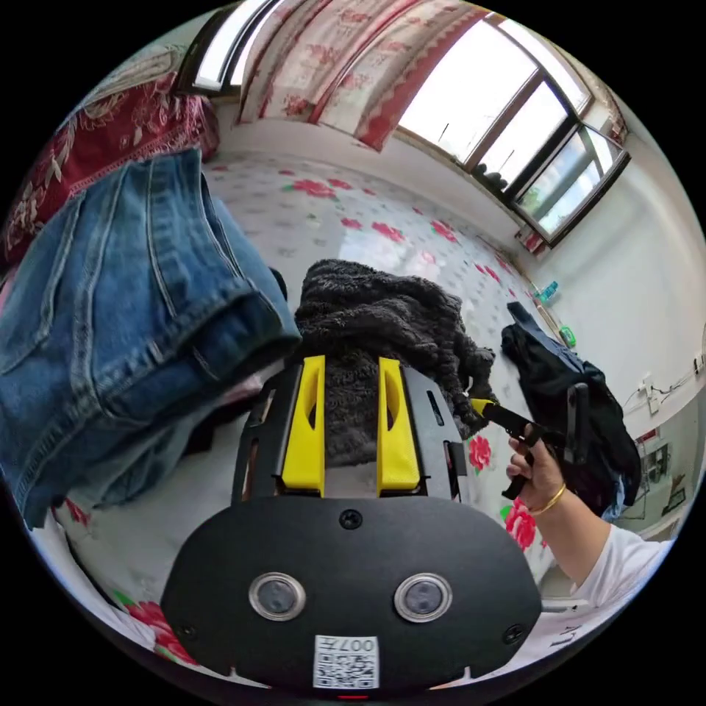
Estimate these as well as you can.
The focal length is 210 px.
Q1. Estimate the distance between the camera and the spot at 452,521. Report lengths in inches. Number only.
A1. 1.7

Q2. Range to the spot at 464,518 in inches? Number only.
A2. 1.7

Q3. Tell me the distance from the camera to the spot at 340,504. Report lengths in inches. Number only.
A3. 1.9

Q4. Estimate depth: the spot at 378,523. Report lengths in inches. Number only.
A4. 1.8

Q5. Along the viewing direction, how far away is the spot at 267,525 in inches? Number only.
A5. 1.7

